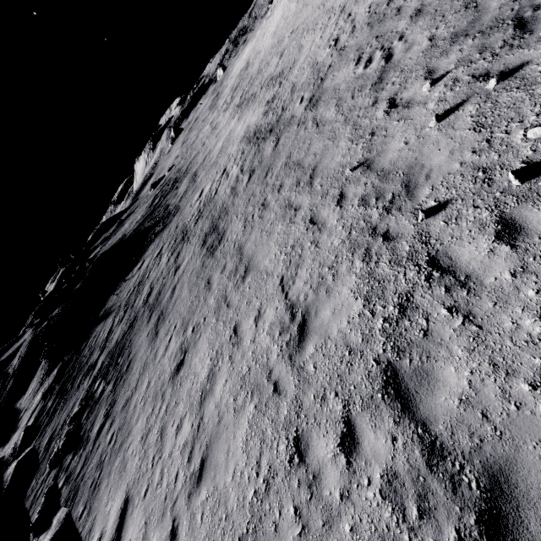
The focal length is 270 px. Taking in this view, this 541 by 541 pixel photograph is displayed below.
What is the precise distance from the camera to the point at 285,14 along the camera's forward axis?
3569 centimetres

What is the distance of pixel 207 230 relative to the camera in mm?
15773

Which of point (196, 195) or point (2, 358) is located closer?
point (196, 195)

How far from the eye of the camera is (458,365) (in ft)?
12.5

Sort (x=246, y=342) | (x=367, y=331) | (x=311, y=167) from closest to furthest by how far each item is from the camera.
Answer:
1. (x=367, y=331)
2. (x=246, y=342)
3. (x=311, y=167)

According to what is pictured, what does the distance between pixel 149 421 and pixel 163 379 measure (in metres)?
1.41

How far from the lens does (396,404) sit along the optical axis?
4148 millimetres

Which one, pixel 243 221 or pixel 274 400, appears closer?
pixel 274 400

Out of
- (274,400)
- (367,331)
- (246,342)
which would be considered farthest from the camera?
(246,342)

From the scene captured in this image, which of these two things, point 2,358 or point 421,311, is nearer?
point 421,311

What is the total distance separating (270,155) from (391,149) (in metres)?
8.05

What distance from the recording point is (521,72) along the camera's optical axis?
5352 mm

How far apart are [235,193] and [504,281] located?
1342cm

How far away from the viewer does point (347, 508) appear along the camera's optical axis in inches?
155

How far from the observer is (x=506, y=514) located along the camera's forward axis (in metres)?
2.88

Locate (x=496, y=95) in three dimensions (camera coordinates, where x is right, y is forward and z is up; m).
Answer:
(4.61, 5.52, 3.58)

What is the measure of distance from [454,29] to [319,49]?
11.3m

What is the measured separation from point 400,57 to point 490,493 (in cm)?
1146

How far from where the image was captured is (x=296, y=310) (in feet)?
22.4

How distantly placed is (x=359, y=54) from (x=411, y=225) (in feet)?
34.0

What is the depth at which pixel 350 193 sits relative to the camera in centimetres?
752

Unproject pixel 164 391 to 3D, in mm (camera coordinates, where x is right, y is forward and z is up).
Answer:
(-3879, 9891, -4435)

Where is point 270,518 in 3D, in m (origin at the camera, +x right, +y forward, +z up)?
(0.01, 4.71, -4.32)
